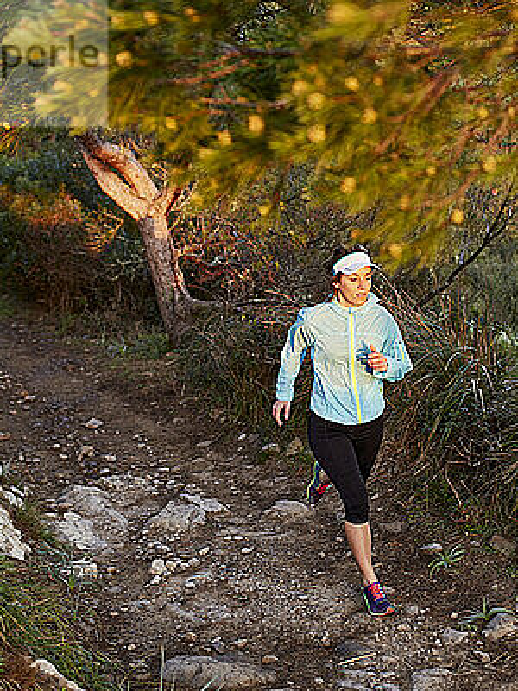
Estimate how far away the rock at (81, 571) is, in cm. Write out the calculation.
Edge pixels: (60, 569), (98, 572)
Physical size ≈ 22.7 cm
Apparent size = √((98 - 60)² + (572 - 569)²) = 38 px
Focal length ≈ 870 px
Distance = focal length · physical size / apparent size = 870 · 22.7 / 38 = 519.7 cm
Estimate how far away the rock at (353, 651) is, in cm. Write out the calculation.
Edge pixels: (334, 657), (372, 649)
Physical size ≈ 19.5 cm
Apparent size = √((372 - 334)² + (657 - 649)²) = 39 px
Distance = focal length · physical size / apparent size = 870 · 19.5 / 39 = 435.0 cm
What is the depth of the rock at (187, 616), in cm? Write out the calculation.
Edge pixels: (165, 604), (202, 625)
Physical size ≈ 23.4 cm
Apparent size = √((202 - 165)² + (625 - 604)²) = 43 px
Distance = focal length · physical size / apparent size = 870 · 23.4 / 43 = 473.4 cm
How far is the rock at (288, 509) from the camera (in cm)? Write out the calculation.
Edge pixels: (264, 511), (312, 511)
Physical size ≈ 33.4 cm
Apparent size = 312 - 264 = 48 px
Distance = focal length · physical size / apparent size = 870 · 33.4 / 48 = 605.4 cm
